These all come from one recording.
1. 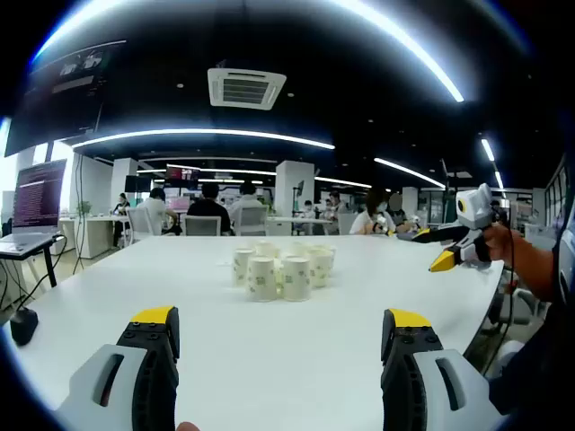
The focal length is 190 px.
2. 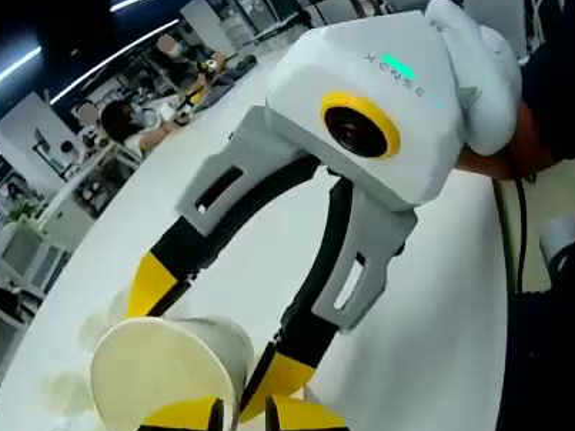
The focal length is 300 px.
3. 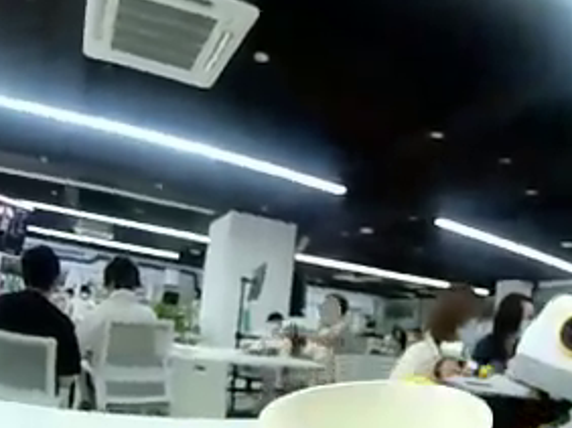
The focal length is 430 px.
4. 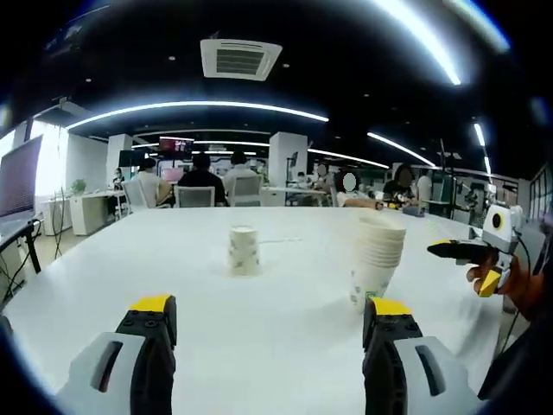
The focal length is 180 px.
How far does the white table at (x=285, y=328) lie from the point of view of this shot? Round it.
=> 19 centimetres
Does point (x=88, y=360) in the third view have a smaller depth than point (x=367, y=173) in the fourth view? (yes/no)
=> Yes
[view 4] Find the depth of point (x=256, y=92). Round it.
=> 289 centimetres
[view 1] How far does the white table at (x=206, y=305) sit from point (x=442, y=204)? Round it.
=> 590 centimetres
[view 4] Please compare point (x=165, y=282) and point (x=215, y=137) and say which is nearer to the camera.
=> Point (x=165, y=282)
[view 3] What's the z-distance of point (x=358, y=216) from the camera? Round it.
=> 522 centimetres
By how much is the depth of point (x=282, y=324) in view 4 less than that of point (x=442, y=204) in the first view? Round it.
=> 376 centimetres
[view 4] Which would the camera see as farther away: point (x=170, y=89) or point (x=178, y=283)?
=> Point (x=170, y=89)
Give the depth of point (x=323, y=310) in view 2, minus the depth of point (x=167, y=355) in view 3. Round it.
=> -229 centimetres
